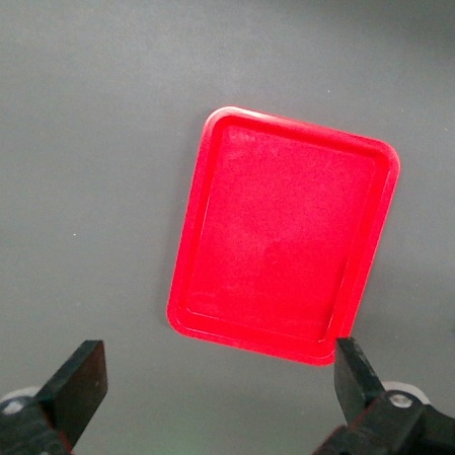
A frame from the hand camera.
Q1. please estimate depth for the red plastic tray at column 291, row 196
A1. 21.8 inches

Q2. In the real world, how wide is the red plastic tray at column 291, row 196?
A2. 10.4 inches

